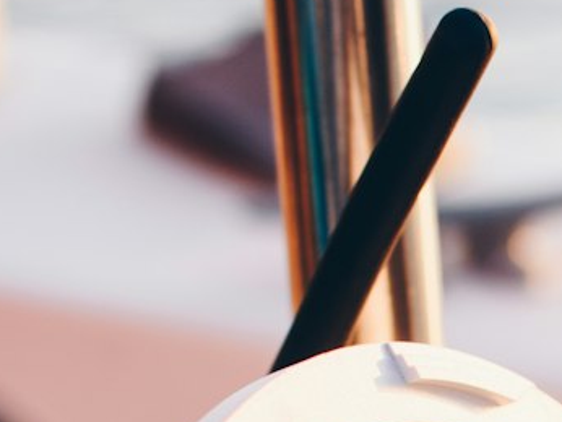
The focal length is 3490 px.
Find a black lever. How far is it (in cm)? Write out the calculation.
Location: (390, 184)
Edge pixels: (278, 372), (478, 13)
Size in the image = sqrt((478 - 278)^2 + (372 - 13)^2) = 411 px
Actual size ≈ 7.1 cm
Depth = focal length * actual size / size in the image = 3490 * 7.1 / 411 = 60.3 cm
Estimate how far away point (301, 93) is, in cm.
67.8
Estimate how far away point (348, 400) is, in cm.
57.4
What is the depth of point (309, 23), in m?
0.670
